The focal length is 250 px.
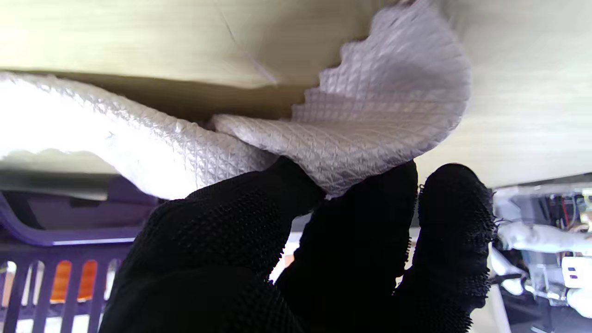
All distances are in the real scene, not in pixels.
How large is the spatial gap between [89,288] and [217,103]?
23.3 cm

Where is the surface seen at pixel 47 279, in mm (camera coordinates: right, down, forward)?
(-211, 94, 218)

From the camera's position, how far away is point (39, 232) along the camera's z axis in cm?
21.3

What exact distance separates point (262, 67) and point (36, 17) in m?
0.06

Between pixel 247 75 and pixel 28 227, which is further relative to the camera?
pixel 28 227

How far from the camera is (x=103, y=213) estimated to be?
0.24m

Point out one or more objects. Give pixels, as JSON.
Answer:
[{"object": "cloth", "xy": [369, 115]}]

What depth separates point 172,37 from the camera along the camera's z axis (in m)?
0.07

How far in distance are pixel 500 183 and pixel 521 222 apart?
115.1cm

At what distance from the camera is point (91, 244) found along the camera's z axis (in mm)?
237

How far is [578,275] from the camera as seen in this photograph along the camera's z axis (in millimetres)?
1191

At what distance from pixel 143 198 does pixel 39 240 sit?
85mm

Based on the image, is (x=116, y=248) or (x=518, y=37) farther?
(x=116, y=248)

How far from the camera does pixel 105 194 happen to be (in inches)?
10.60

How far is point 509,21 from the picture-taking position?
7.1 centimetres

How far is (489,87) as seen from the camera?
10.6 cm

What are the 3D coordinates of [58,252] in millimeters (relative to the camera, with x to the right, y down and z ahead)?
(-208, 73, 226)

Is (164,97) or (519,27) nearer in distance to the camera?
(519,27)
